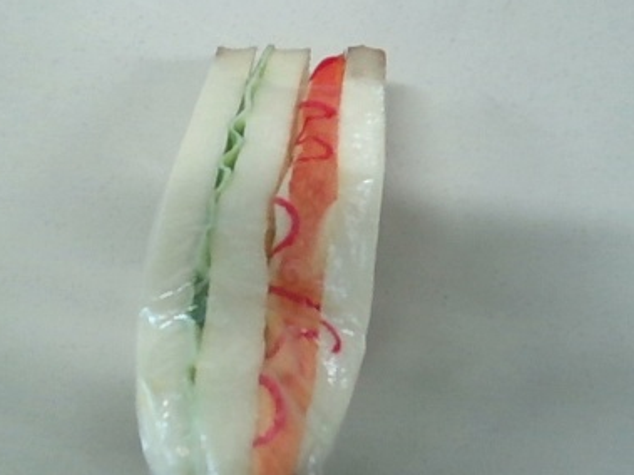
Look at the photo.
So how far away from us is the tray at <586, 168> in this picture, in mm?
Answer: 223 millimetres.
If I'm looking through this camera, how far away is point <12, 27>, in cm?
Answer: 21.1 centimetres.
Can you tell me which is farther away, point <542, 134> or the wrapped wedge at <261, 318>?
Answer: Point <542, 134>.
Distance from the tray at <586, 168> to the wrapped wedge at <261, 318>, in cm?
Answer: 14.5 centimetres.
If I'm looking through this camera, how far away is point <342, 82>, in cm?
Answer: 16.7 centimetres.
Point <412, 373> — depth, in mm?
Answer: 240 millimetres.
